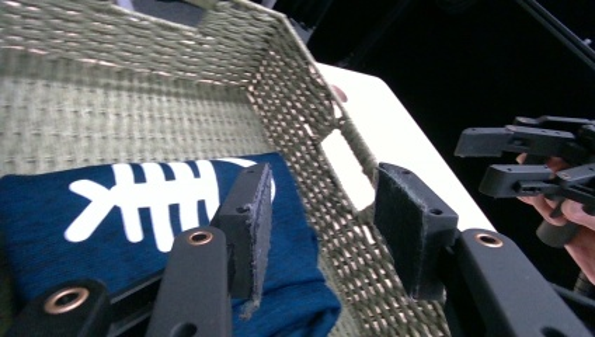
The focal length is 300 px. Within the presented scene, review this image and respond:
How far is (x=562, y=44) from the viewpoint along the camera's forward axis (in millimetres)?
1207

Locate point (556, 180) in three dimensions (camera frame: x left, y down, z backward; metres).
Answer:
(-0.176, 0.009, -0.204)

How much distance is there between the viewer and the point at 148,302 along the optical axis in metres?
0.063

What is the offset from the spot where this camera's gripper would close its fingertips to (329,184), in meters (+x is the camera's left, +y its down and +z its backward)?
(-0.022, 0.010, -0.194)

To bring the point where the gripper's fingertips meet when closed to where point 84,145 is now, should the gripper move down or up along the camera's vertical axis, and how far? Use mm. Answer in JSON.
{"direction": "up", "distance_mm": 25}

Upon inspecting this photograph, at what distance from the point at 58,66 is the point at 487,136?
0.382 m

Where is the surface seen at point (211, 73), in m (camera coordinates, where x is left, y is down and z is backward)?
(0.103, -0.114, -0.368)

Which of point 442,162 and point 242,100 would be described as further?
point 442,162

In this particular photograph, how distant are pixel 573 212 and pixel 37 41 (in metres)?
0.483

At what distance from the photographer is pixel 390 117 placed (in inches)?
26.44

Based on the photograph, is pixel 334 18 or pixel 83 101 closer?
pixel 83 101

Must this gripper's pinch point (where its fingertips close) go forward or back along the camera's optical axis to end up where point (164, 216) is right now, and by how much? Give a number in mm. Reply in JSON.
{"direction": "forward", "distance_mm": 88}

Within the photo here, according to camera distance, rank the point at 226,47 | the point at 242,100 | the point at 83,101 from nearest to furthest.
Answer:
1. the point at 83,101
2. the point at 226,47
3. the point at 242,100

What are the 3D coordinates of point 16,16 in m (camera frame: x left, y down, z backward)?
(0.222, -0.120, -0.240)

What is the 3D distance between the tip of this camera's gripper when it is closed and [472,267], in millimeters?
59

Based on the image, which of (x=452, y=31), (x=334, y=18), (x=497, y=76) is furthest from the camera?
(x=334, y=18)

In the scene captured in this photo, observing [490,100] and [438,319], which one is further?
[490,100]

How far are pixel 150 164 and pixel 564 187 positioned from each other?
281 mm

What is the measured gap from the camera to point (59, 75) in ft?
0.892

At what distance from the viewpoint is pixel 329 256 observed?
0.315m

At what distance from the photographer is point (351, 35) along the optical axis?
70.88 inches

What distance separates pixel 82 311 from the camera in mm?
50

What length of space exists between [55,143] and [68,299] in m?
0.239

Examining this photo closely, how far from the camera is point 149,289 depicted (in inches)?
2.48

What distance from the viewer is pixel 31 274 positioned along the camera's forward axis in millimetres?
139

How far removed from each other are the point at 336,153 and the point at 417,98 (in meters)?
1.354

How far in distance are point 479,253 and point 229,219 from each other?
0.056m
